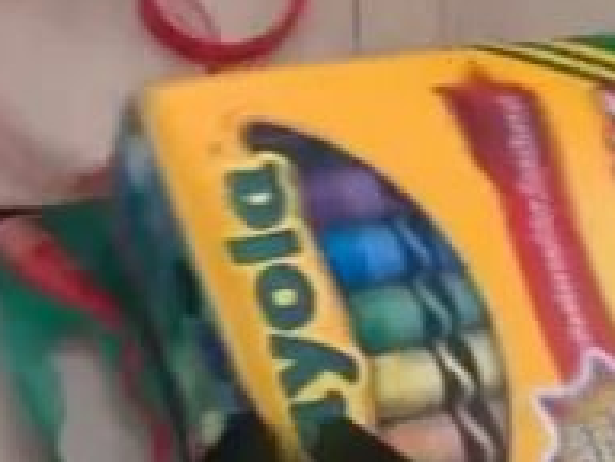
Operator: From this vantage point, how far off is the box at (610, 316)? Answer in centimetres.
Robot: Roughly 11.9 cm
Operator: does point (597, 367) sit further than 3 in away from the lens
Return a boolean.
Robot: True
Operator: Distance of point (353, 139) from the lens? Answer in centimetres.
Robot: Roughly 12.1 cm
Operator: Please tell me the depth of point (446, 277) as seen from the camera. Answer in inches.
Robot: Roughly 4.6 in
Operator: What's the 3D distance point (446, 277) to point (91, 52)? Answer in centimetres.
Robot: Roughly 6.5 cm
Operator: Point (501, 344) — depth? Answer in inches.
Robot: Roughly 4.5 in
